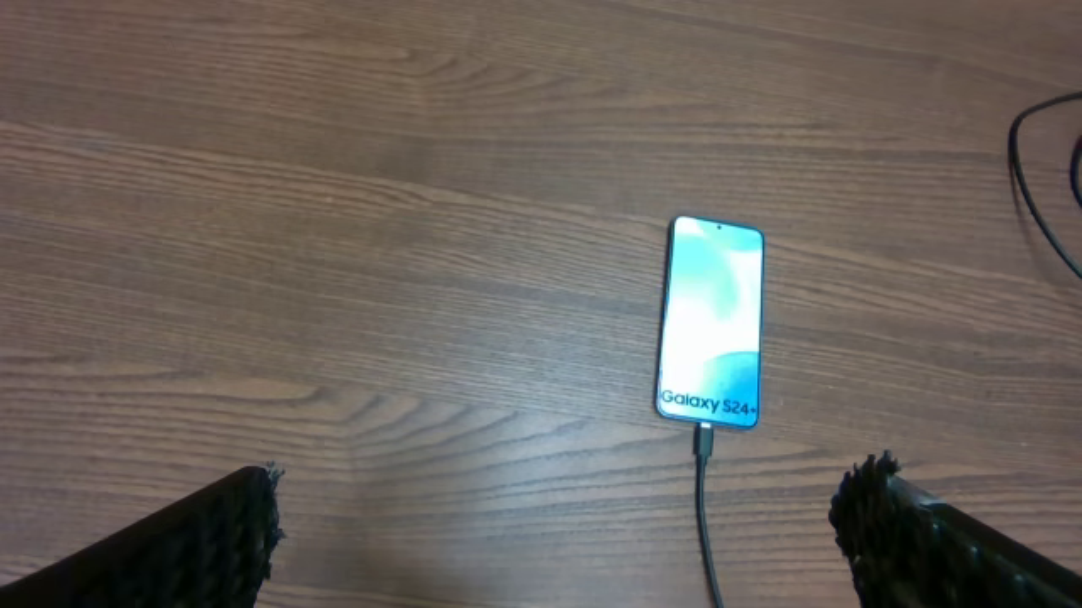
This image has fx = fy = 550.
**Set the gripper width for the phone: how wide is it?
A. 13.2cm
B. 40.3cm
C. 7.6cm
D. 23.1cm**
C.

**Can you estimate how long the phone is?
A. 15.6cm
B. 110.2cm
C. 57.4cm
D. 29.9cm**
A.

